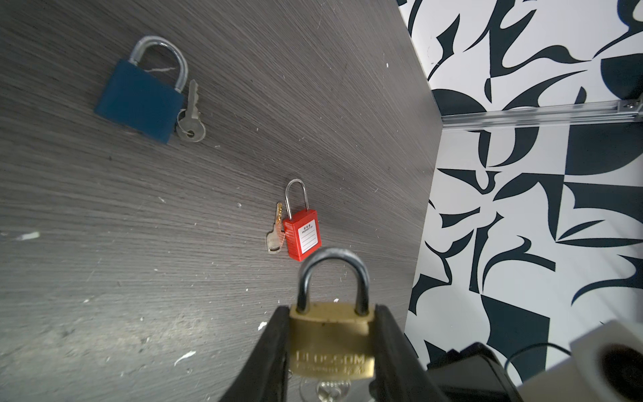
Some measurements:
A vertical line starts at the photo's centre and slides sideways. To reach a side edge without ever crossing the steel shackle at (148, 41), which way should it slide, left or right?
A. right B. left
A
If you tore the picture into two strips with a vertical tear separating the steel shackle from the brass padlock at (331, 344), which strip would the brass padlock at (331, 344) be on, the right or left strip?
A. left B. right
B
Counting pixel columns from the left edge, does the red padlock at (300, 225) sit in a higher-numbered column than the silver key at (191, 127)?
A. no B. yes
B
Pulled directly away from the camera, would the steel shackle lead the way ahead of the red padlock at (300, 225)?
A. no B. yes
A
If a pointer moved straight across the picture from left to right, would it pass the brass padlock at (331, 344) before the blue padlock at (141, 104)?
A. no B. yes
A
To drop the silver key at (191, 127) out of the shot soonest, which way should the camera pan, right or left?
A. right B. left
A
